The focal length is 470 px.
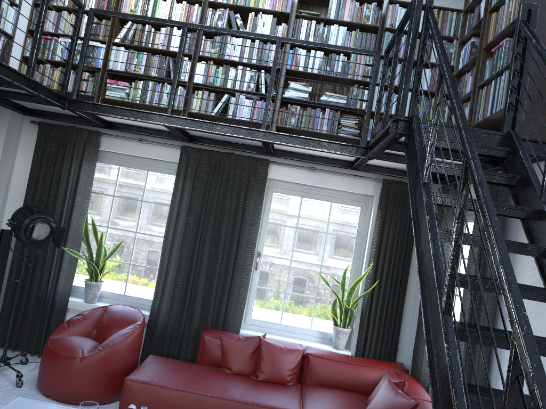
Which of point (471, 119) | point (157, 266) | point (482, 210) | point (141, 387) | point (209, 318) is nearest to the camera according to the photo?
point (482, 210)

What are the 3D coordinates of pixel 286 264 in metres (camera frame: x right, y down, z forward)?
(0.14, 0.83, 4.99)

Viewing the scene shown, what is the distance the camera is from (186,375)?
3.98 m

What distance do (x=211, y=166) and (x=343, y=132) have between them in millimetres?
1372

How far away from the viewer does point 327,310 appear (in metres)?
4.94

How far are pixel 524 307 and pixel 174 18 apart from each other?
4.46 meters

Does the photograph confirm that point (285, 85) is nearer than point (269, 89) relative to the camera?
No

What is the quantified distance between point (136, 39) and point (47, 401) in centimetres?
344

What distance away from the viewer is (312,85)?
497 cm

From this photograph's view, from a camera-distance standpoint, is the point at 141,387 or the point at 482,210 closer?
the point at 482,210

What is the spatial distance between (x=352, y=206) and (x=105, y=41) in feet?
10.1

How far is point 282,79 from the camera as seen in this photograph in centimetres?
500

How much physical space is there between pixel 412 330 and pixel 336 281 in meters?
0.89

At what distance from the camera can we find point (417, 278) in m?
4.78

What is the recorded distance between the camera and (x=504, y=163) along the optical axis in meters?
2.76

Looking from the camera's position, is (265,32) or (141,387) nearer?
(141,387)

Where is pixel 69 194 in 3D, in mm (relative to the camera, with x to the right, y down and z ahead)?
(-2108, 94, 4897)

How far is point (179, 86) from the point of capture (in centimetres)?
495

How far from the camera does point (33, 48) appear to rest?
11.6ft

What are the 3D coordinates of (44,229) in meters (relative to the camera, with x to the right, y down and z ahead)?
(-2.08, 0.40, 4.30)

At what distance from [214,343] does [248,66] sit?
9.01 ft

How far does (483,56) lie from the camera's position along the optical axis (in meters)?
3.45

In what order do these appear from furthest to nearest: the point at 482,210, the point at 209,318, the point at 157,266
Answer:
the point at 157,266, the point at 209,318, the point at 482,210
